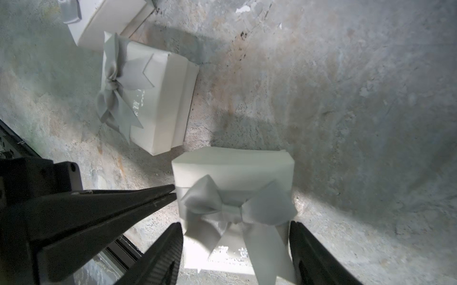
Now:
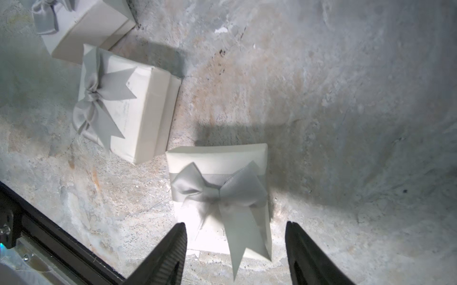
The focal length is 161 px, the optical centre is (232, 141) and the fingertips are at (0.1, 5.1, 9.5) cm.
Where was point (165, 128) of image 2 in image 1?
[182, 118]
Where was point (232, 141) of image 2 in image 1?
[252, 134]
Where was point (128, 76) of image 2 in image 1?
[146, 64]
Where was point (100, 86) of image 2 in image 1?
[119, 74]
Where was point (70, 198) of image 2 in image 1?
[100, 181]
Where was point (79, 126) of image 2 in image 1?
[101, 115]
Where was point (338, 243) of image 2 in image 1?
[368, 253]
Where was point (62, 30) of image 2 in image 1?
[85, 17]
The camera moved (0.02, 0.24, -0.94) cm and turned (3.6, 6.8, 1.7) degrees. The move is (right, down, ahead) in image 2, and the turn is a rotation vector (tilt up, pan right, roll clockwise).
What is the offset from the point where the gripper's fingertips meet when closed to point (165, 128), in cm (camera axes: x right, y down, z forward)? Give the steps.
Match in image 1: (182, 118)
Lens distortion: small
Without the rotation = (182, 118) rotated by (-3.6, -6.8, -1.7) degrees = (160, 129)
Shift in x = 160 - 165 = -5 px, too small to triangulate
Depth by eye: about 15.1 cm
Right of the camera: about -6.4 cm
Down from the camera: about -1.1 cm
From the fingertips = (right, down, depth) - fingertips = (-6.4, -1.1, 15.1) - (0.1, 5.1, 9.5) = (-6.5, -6.2, 5.6) cm
Would the fingertips close on that exact spot? no
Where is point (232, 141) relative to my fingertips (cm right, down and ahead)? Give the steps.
Match in image 1: (252, 134)
Lens distortion: small
Without the rotation = (252, 134) rotated by (-3.6, -6.8, -1.7) degrees = (233, 144)
Shift in y = 144 - 141 = 3 px, too small to triangulate
Depth by eye: about 14.4 cm
Right of the camera = (x - centre x) * depth / focal length = (232 - 232) * 14.4 / 161 = 0.0 cm
Down from the camera = (y - centre y) * depth / focal length = (141 - 141) * 14.4 / 161 = 0.0 cm
From the fingertips = (right, down, depth) - fingertips = (0.0, 0.0, 14.4) - (0.1, 5.1, 9.5) = (-0.1, -5.1, 4.9) cm
Would the fingertips close on that exact spot? no
